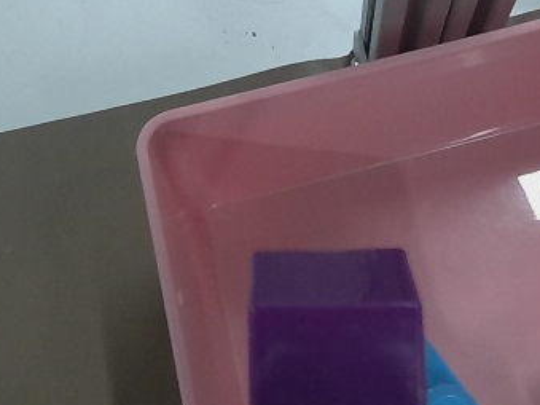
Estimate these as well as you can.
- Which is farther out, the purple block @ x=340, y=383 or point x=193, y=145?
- Point x=193, y=145.
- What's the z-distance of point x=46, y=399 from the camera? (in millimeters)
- 355 millimeters.
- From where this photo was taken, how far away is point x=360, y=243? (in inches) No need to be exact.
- 14 inches.
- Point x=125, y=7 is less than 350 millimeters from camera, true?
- No.
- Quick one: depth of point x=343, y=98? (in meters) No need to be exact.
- 0.30 meters.
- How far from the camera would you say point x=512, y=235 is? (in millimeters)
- 359 millimeters.
